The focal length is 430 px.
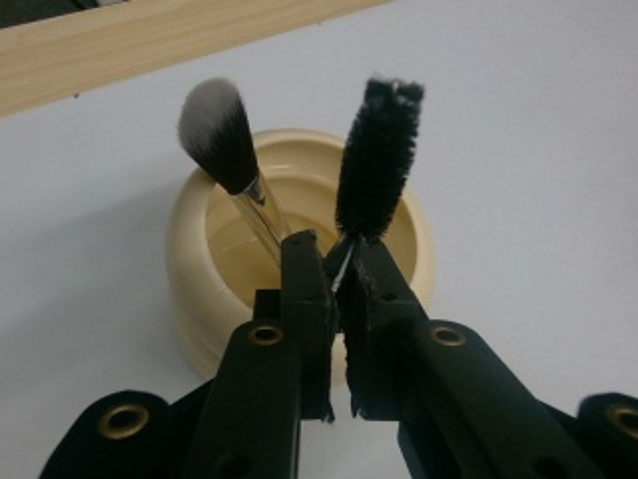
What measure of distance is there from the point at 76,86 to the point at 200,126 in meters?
0.228

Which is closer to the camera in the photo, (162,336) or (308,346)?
(308,346)

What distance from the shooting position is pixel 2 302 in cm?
20.7

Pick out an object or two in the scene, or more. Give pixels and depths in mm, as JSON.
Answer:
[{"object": "black bristly brush", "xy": [379, 154], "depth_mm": 86}, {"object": "makeup brush", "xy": [220, 138], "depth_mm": 133}, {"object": "cup", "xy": [198, 248], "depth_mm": 142}]

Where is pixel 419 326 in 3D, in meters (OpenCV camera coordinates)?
(0.018, 0.015, 0.079)

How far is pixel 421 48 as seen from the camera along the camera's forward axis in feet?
1.223

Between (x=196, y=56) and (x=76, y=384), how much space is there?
0.256 meters

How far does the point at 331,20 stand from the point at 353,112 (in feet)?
0.319

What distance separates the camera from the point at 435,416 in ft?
0.205

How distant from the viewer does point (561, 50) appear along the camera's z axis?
0.421 m

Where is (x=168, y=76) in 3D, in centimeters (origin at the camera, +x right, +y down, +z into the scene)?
(-10.4, -11.2, 29.2)

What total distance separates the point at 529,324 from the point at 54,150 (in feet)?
1.025

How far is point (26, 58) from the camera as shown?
0.975 feet

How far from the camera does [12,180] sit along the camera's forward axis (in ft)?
0.768

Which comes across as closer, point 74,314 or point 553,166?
point 74,314

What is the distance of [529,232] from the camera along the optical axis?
12.41 inches

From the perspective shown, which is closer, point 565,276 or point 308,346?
point 308,346

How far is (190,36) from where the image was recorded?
0.345 meters
